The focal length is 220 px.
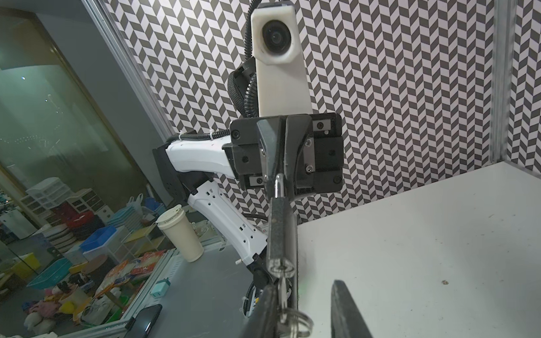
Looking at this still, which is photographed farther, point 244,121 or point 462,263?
point 462,263

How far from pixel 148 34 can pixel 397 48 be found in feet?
2.34

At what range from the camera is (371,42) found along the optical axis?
60.4 cm

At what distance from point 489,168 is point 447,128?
17.5 centimetres

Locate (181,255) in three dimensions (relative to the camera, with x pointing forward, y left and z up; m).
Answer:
(0.922, 0.346, -0.331)

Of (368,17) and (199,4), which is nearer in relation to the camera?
(368,17)

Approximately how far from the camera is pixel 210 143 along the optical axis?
0.40m

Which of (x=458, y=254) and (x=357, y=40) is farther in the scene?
(x=357, y=40)

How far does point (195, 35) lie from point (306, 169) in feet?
2.09

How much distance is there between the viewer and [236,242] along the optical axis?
50.6cm

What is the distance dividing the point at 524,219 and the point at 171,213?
1.01m

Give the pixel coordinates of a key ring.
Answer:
(296, 318)

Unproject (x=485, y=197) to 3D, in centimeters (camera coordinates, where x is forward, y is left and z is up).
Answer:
(52.8, -59.7, -7.2)

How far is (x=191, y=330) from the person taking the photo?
0.59 meters

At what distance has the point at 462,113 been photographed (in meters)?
0.64

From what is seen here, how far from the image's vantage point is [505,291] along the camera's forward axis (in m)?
0.34

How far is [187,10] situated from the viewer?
645mm

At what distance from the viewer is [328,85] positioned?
0.66m
